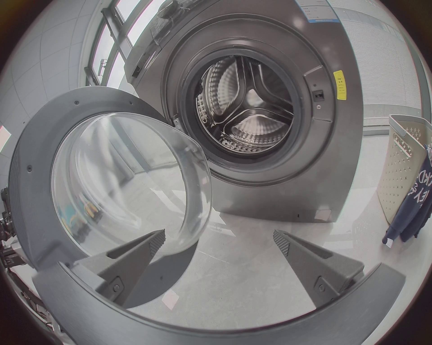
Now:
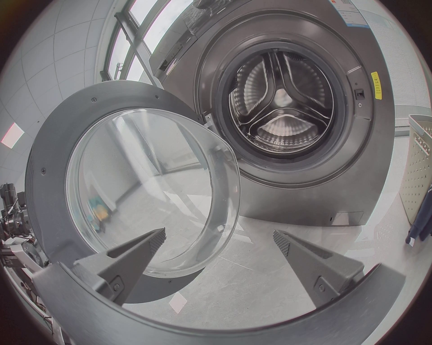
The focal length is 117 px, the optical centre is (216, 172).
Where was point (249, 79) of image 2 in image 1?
[224, 78]
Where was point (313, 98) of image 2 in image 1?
[283, 98]
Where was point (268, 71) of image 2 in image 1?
[240, 72]
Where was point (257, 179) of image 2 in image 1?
[224, 178]
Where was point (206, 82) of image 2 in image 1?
[172, 88]
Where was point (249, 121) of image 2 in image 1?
[223, 121]
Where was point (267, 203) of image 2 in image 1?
[237, 200]
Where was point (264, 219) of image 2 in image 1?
[237, 214]
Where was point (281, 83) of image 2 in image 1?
[252, 83]
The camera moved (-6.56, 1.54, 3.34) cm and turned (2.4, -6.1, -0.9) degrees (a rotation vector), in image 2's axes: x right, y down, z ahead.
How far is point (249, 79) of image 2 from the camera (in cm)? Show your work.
In image 1: (224, 78)
Lens distortion: too large to triangulate
Depth ≈ 43.7 cm
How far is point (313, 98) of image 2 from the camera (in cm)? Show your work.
In image 1: (283, 98)
Lens distortion: too large to triangulate
Depth ≈ 32.9 cm
